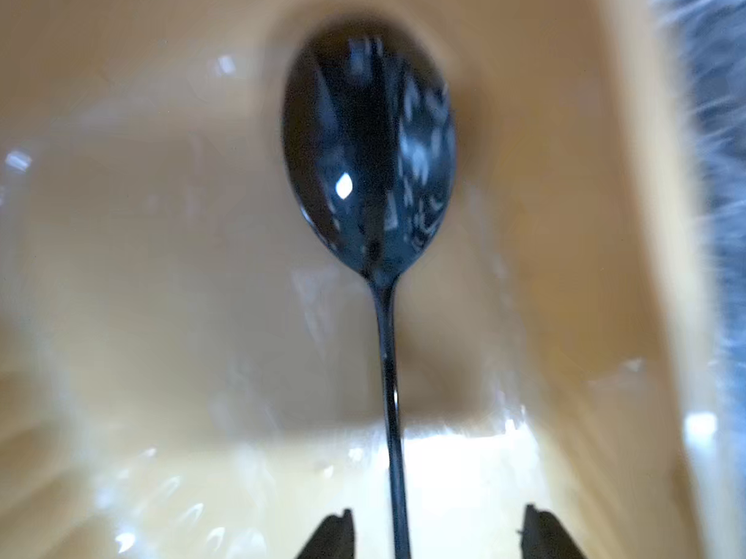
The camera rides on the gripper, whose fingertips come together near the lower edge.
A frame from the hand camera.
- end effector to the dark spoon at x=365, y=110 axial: 1.4 inches
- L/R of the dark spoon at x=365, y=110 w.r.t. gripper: left
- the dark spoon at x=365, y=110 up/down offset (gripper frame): 3.2 inches up
